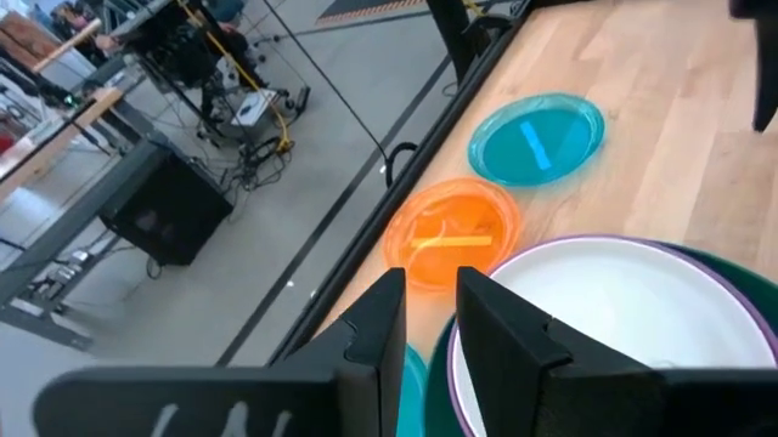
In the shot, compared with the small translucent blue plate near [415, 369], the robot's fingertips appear higher.
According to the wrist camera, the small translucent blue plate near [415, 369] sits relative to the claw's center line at 198 millimetres down.
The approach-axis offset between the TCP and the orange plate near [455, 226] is 336 millimetres.
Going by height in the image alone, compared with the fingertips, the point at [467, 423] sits lower.
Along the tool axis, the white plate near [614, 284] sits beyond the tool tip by 168 millimetres.
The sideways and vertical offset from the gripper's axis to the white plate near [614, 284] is 158 millimetres to the right and 91 millimetres down.
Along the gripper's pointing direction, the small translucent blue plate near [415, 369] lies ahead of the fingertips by 200 millimetres.
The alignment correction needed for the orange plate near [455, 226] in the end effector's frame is 62 millimetres to the right and 107 millimetres down.
